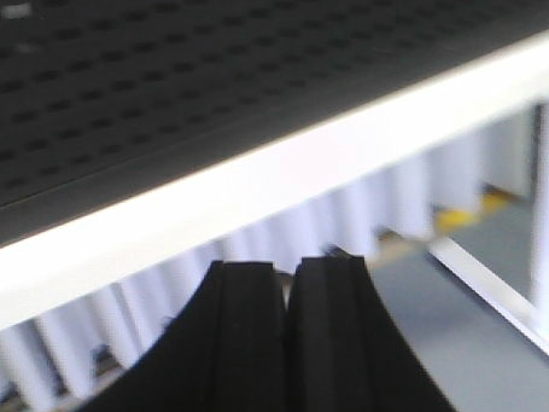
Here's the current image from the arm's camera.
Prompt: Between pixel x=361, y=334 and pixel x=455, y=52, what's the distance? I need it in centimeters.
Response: 33.7 cm.

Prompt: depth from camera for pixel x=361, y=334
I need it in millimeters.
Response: 93 mm.

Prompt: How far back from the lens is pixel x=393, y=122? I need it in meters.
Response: 0.375 m.

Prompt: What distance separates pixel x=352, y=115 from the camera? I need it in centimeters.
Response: 37.5 cm.

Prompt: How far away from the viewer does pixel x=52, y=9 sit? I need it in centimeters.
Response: 26.3 cm.

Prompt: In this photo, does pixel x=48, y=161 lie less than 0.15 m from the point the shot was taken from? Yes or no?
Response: No.

